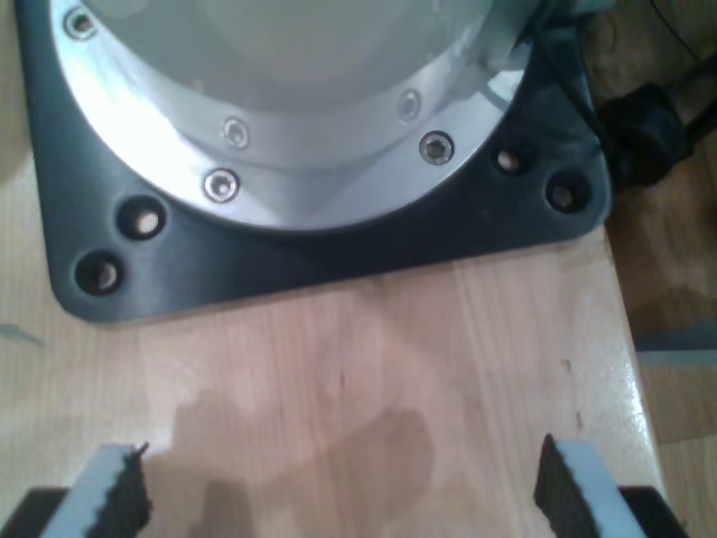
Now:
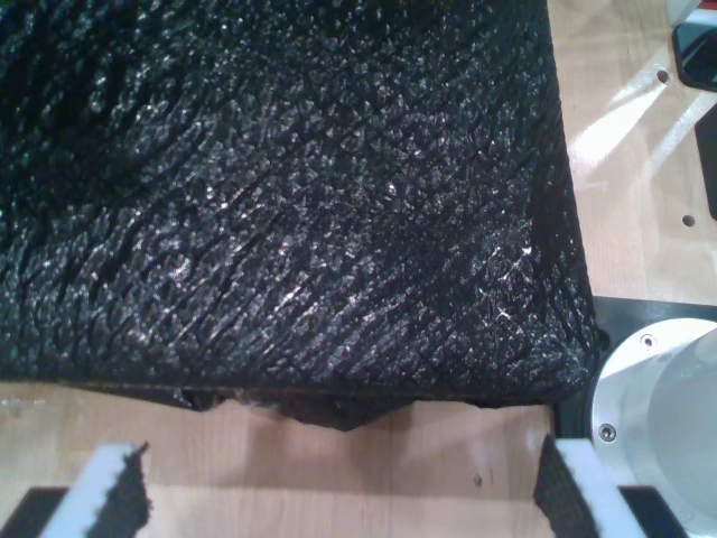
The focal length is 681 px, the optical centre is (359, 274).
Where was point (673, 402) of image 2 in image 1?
out of view
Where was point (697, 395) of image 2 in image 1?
out of view
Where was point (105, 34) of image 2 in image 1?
out of view
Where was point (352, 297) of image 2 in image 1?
out of view
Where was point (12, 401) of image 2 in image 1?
out of view
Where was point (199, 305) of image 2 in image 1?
out of view
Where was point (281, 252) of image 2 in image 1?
out of view
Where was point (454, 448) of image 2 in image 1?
out of view
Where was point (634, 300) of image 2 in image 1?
out of view
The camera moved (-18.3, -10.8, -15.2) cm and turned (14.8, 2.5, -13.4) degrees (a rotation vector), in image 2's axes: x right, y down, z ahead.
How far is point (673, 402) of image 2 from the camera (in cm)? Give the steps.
Match in image 1: out of view, so can't triangulate
Depth ~ 29.7 cm
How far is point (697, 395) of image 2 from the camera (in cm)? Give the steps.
Match in image 1: out of view, so can't triangulate
Depth ~ 28.1 cm
